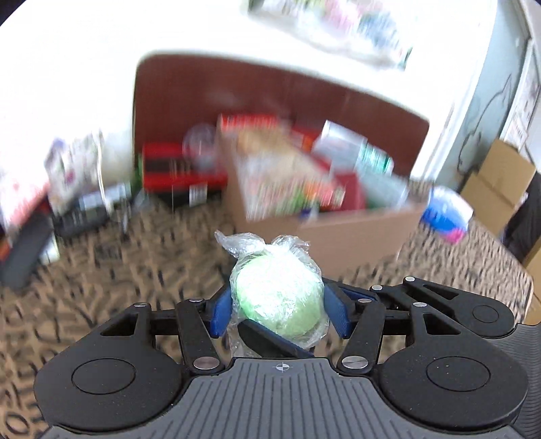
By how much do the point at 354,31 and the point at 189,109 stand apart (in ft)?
1.25

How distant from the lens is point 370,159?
36.1 cm

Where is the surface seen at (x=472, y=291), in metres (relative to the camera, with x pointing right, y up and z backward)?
(0.398, -0.129, -0.397)

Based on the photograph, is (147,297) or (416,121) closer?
(147,297)

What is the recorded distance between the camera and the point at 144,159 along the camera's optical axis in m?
0.38

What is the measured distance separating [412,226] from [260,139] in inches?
11.07

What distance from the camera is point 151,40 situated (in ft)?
0.96

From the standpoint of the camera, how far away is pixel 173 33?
0.996 ft

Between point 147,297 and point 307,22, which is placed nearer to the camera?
point 147,297

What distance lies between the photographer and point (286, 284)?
0.14 metres

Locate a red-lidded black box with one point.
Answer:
[179,172]

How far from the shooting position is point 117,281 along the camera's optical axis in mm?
256

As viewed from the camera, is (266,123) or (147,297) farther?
(266,123)

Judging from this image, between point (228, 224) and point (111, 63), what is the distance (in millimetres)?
355

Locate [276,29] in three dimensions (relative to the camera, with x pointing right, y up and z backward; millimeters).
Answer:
(-7, 386, -377)

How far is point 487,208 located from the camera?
109.0 cm

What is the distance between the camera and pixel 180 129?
1.359 ft

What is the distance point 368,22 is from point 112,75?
0.52 meters
